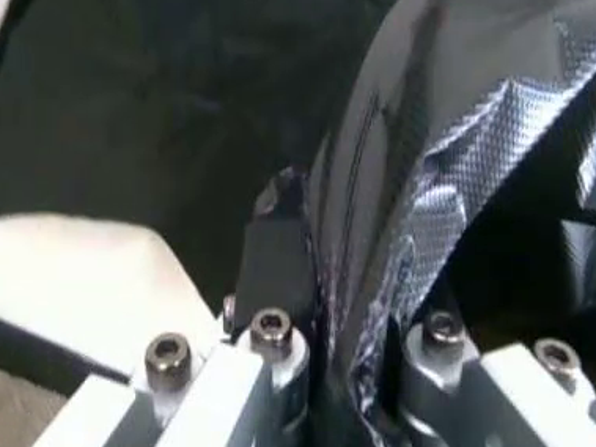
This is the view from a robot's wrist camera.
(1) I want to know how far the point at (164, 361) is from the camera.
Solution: approximately 9.0 cm
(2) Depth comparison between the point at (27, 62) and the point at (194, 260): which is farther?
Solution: the point at (194, 260)
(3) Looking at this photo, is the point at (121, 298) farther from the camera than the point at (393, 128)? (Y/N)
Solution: Y
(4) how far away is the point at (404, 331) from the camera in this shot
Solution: approximately 9.6 cm
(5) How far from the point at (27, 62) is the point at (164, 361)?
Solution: approximately 21.6 cm
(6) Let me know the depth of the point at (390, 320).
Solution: approximately 9.5 cm
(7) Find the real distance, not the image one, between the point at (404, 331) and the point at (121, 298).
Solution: approximately 42.4 cm
